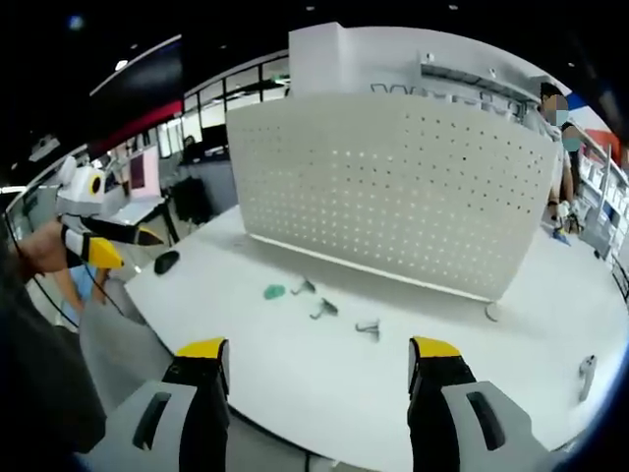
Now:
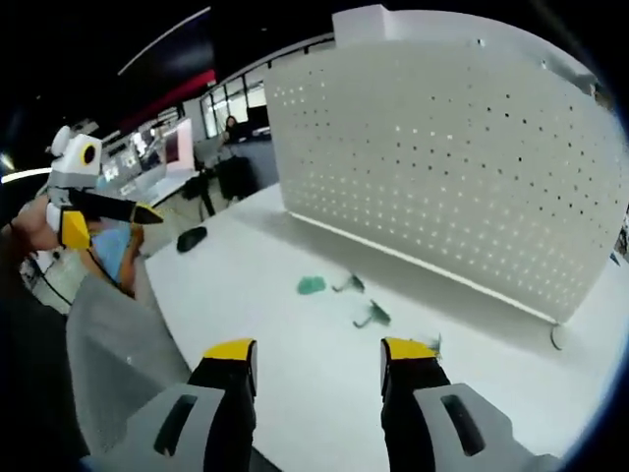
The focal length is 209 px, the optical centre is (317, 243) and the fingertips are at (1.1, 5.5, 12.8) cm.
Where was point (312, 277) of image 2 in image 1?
[275, 285]
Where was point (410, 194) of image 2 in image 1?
[354, 208]
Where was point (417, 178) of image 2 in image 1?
[360, 195]
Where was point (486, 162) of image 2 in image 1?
[419, 174]
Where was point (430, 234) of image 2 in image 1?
[376, 236]
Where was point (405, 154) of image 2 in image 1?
[350, 177]
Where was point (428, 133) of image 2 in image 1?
[371, 155]
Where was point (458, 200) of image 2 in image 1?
[397, 206]
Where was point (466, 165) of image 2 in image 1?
[403, 179]
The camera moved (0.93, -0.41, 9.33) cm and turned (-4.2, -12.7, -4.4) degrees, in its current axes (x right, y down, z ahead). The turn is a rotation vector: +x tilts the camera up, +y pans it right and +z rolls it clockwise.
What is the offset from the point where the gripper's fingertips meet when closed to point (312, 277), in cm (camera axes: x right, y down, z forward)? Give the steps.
Same point in image 1: (275, 285)
Lens distortion: too large to triangulate
Depth by eye ≈ 34.8 cm
Right of the camera = (x − centre x) × depth ÷ focal length = (312 − 317) × 34.8 ÷ 209 = -0.8 cm
Down from the camera = (y − centre y) × depth ÷ focal length = (277 − 243) × 34.8 ÷ 209 = 5.7 cm
Offset = (right, down, depth) − fingertips = (-0.8, 5.7, 34.8) − (1.1, 5.5, 12.8) = (-1.9, 0.2, 22.0) cm
Would closing now pinch that exact spot? no
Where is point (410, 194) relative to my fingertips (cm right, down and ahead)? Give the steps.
Same point in image 1: (354, 208)
Lens distortion: too large to triangulate
Depth by eye ≈ 29.5 cm
Right of the camera ≈ 14.3 cm
Down from the camera ≈ -7.7 cm
Offset = (right, down, depth) − fingertips = (14.3, -7.7, 29.5) − (1.1, 5.5, 12.8) = (13.2, -13.2, 16.7) cm
Would closing now pinch that exact spot? no
